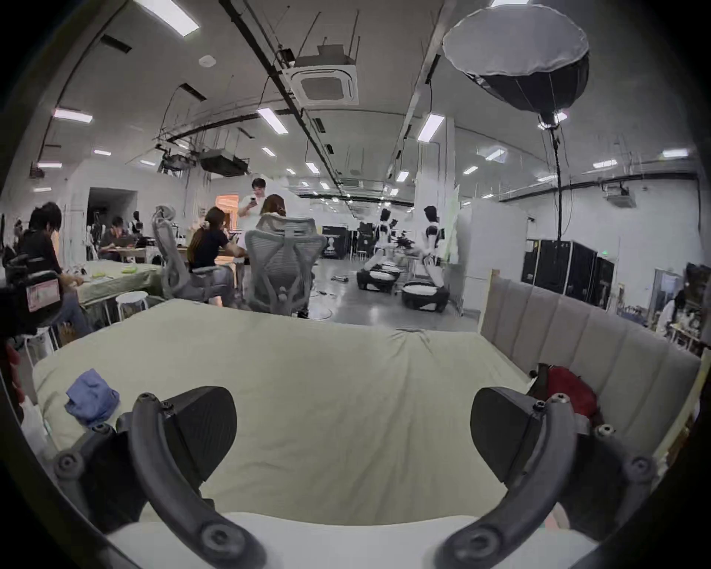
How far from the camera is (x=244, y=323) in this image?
950mm

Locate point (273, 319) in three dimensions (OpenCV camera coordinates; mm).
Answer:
(-436, 184, 1052)

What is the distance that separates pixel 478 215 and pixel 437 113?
205.9cm

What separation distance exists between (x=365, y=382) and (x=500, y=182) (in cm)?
917.0

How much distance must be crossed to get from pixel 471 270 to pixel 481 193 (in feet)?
19.73

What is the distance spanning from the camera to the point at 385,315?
2.68 metres

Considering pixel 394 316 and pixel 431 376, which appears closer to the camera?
pixel 431 376

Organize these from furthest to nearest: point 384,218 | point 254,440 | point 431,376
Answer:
point 384,218 → point 431,376 → point 254,440

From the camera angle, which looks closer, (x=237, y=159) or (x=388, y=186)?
(x=237, y=159)

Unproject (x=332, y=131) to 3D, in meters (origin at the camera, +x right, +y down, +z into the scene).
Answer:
(-0.810, -5.441, 6.201)

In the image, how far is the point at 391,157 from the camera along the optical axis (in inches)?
272.74

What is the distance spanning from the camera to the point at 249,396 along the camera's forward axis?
49.1cm

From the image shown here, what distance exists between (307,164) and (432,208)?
5689 millimetres

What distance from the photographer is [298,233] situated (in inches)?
47.36

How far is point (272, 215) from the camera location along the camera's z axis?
1.11m

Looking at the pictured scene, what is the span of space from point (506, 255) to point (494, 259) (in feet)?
0.71

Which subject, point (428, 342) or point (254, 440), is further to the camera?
point (428, 342)

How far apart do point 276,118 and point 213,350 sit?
179.31 inches

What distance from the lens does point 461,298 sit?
9.651ft

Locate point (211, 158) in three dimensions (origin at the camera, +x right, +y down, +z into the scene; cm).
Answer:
(-440.0, -385.4, 470.1)

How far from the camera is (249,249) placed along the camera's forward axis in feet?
3.87

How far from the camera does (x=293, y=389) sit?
55.7 centimetres

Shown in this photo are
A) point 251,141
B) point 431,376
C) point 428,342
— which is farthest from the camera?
point 251,141
